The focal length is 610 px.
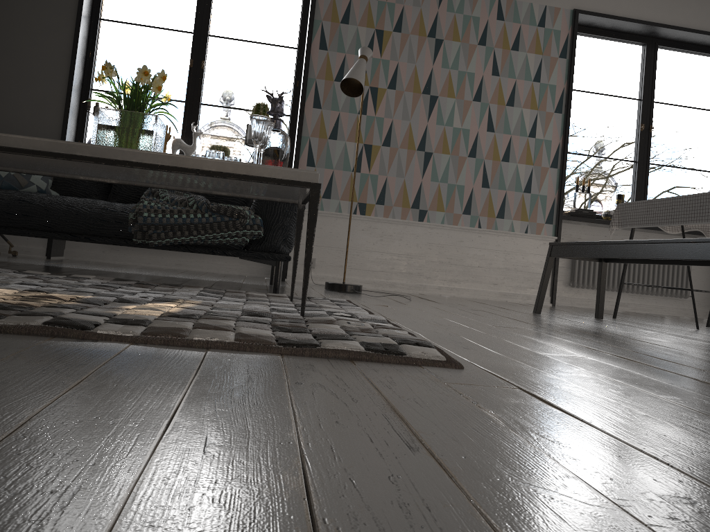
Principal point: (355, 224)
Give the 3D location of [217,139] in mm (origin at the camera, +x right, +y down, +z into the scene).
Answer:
(-7932, -4877, 35356)

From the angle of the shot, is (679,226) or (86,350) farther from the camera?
(679,226)

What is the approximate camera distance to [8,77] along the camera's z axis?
470 cm

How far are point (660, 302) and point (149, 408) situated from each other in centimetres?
588

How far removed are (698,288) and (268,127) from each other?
5059mm

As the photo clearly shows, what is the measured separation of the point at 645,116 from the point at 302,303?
4.86 m

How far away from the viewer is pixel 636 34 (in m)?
5.75

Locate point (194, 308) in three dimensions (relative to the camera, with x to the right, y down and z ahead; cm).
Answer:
(-49, 26, 189)

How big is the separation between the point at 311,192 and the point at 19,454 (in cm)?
149

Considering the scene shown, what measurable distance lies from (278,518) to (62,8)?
17.0ft

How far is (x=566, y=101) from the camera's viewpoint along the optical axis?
5.37 m

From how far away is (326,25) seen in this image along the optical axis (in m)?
5.10

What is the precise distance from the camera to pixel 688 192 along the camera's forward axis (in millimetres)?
39832

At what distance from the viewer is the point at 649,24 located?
5.51 m

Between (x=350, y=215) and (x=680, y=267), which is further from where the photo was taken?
(x=680, y=267)

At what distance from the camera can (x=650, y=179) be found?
1553 inches

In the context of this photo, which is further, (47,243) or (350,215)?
(47,243)

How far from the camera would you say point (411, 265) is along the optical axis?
5.11 metres

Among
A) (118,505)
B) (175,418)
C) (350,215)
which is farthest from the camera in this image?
(350,215)

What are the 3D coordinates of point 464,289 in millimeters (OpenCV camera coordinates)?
(919, 548, 5160)

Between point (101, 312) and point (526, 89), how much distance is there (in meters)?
4.55

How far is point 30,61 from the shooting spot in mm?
4727

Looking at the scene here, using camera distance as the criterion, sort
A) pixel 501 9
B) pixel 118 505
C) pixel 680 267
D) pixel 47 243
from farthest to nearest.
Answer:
pixel 680 267 → pixel 501 9 → pixel 47 243 → pixel 118 505
